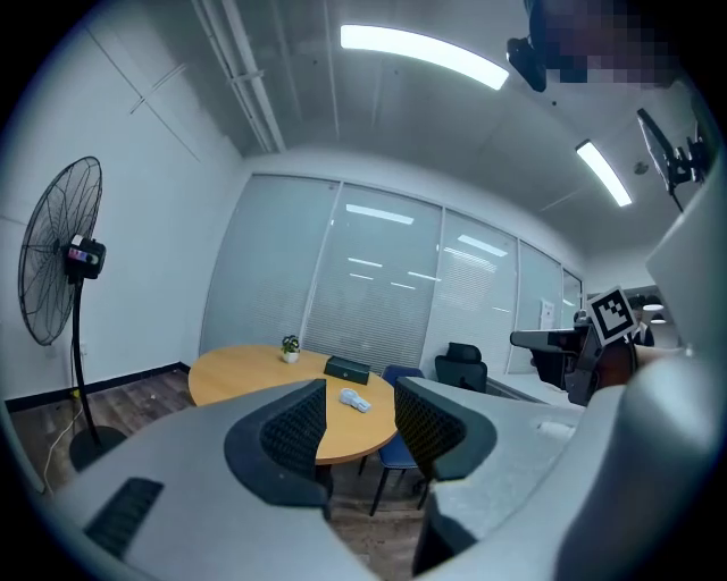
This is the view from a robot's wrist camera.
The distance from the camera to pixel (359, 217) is 5.3 ft.
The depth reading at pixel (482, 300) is 5.3 ft.
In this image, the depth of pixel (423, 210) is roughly 5.5 ft.
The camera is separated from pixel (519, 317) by 5.3 ft.
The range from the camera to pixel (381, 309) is 5.0 ft.
